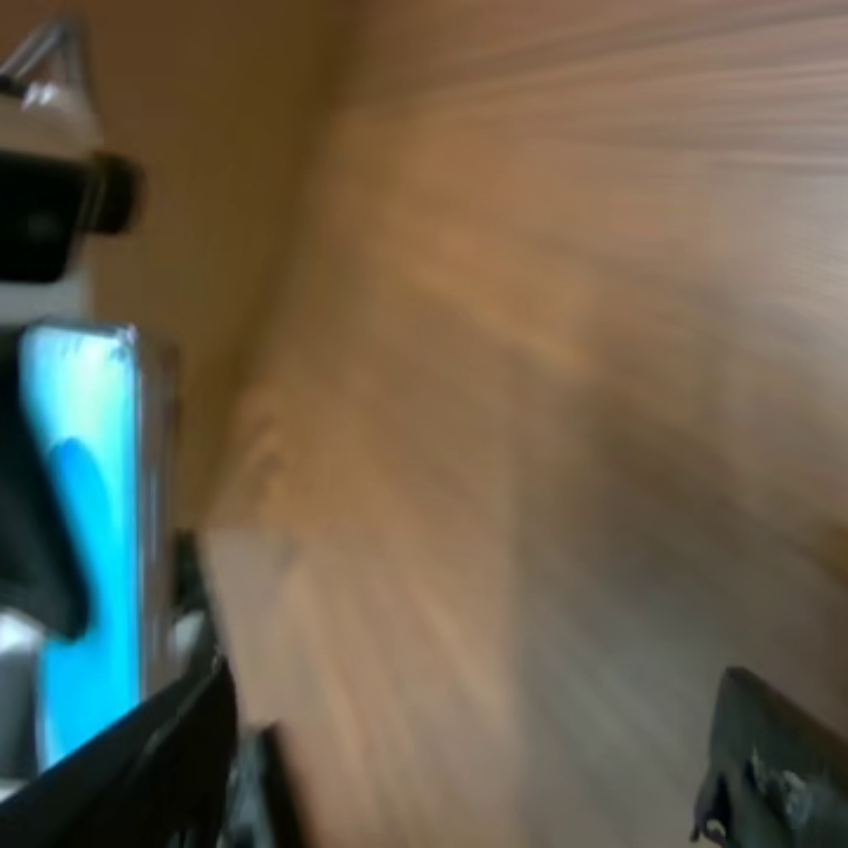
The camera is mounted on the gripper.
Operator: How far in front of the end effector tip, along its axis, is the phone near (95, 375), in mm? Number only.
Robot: 74
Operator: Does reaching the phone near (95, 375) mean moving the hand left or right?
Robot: left
